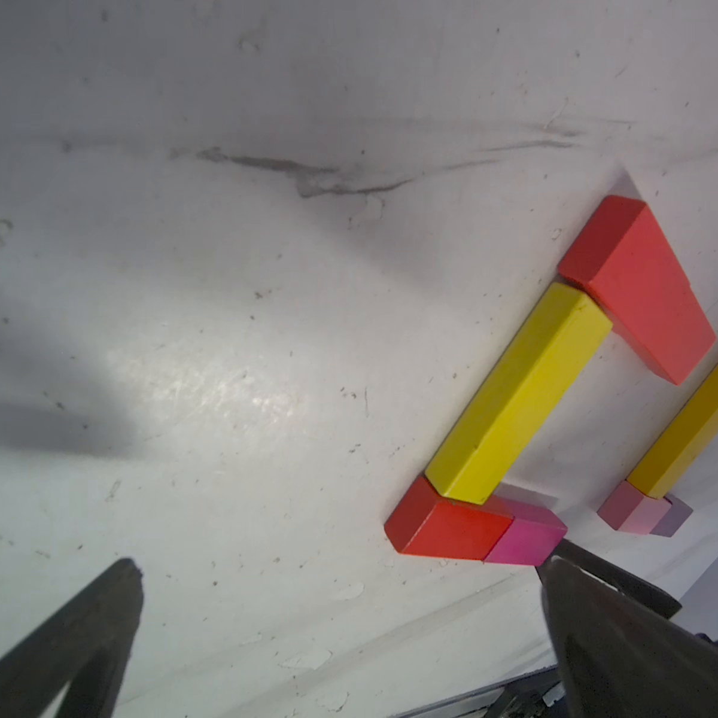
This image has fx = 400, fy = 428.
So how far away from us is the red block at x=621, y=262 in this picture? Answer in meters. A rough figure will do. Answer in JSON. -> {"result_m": 0.14}
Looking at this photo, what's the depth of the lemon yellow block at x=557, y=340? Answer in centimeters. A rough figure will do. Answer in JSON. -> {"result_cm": 15}
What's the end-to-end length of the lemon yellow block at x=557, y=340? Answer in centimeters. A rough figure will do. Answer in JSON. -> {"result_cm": 9}
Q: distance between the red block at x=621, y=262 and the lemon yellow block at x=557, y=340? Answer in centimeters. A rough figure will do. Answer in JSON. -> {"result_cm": 3}
